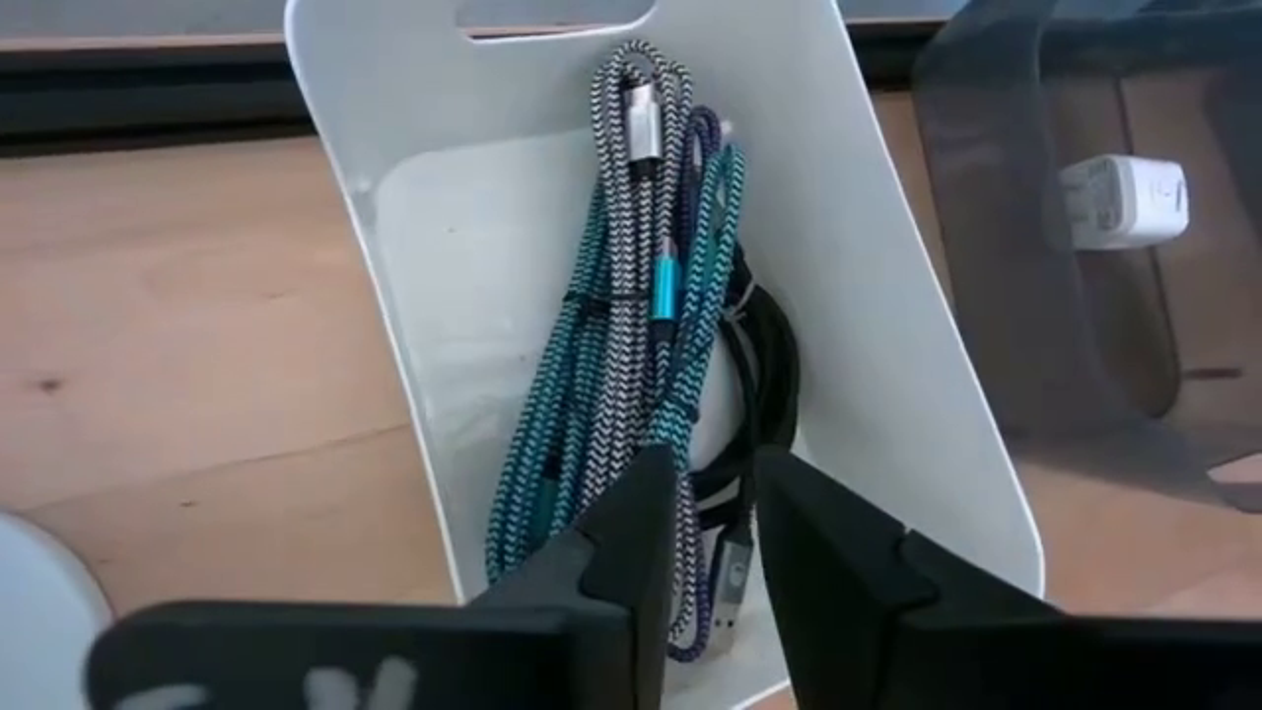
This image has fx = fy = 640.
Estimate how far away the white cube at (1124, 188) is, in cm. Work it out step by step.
Real span ≈ 3.5 cm
Endpoints: (1121, 154), (1131, 246)
Apparent span = √((1131 - 1121)² + (246 - 154)²) = 93 px
Distance = focal length · real span / apparent span = 640 · 3.5 / 93 = 24.1 cm
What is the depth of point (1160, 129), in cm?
30.2
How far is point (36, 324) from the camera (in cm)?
16.4
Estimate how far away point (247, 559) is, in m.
0.169
